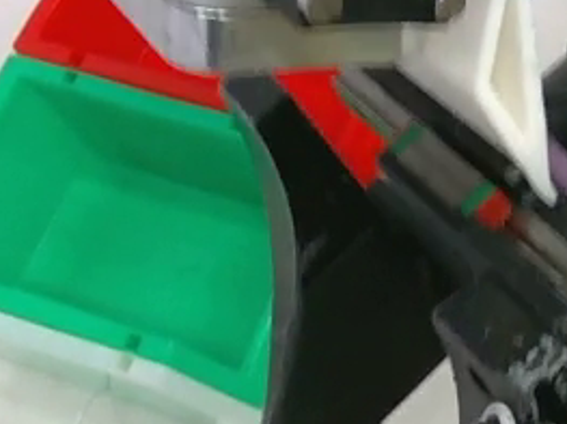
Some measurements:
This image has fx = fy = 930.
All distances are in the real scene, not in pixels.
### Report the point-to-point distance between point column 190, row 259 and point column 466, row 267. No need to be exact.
0.38 m

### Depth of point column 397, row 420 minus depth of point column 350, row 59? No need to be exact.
0.32 m

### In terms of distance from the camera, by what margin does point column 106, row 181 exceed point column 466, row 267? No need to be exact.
0.40 m

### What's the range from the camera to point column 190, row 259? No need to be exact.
0.52 m

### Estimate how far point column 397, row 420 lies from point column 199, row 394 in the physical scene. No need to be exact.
0.10 m

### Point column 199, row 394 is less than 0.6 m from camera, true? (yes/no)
yes

